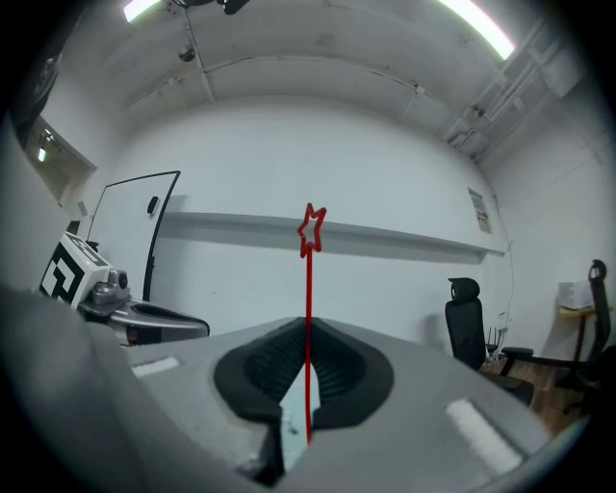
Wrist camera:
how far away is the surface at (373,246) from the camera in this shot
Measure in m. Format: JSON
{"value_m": 1.027}
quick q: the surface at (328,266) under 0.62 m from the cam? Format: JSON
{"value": false}
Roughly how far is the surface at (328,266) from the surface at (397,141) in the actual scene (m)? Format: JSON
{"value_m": 1.455}
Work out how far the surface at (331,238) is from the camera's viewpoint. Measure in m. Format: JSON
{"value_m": 1.011}
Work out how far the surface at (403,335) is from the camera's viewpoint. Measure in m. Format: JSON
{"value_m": 0.887}
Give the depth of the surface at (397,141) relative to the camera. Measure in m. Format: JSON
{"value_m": 1.165}
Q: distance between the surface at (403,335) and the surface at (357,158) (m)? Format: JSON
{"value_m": 1.425}
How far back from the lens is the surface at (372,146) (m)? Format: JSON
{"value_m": 1.084}
